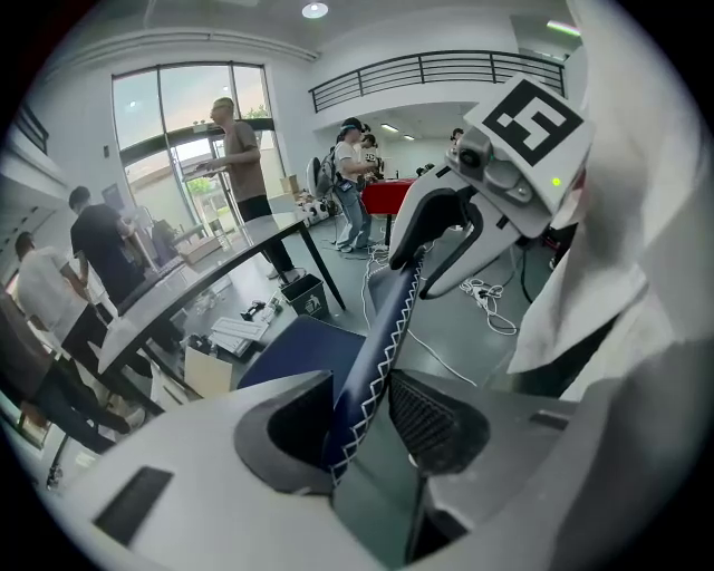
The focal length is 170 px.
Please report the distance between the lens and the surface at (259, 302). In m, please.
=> 1.470 meters
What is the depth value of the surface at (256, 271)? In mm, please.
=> 2152 millimeters
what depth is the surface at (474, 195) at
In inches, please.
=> 4.5 inches
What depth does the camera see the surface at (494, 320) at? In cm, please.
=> 103.6 centimeters
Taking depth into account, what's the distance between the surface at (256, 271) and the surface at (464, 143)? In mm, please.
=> 2581 millimeters
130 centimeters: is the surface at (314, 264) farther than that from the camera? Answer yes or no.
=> Yes
